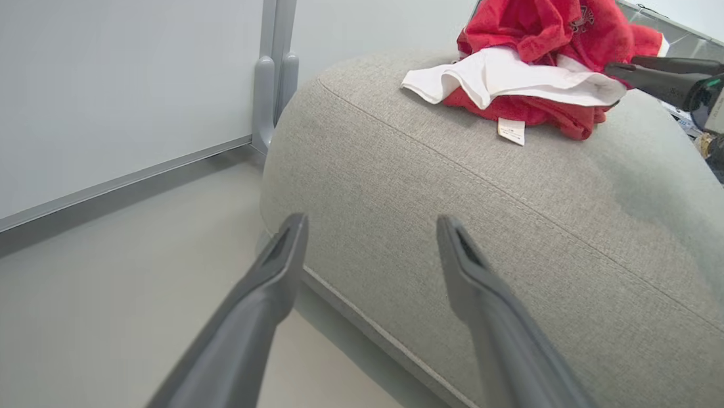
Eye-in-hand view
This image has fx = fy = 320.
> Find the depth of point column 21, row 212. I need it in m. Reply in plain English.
0.394 m from the camera.
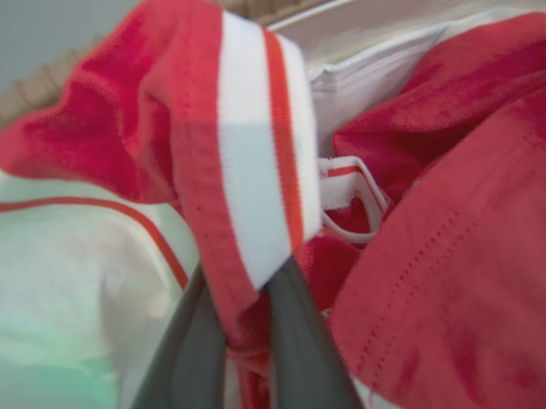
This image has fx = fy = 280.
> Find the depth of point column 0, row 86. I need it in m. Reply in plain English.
0.182 m from the camera.
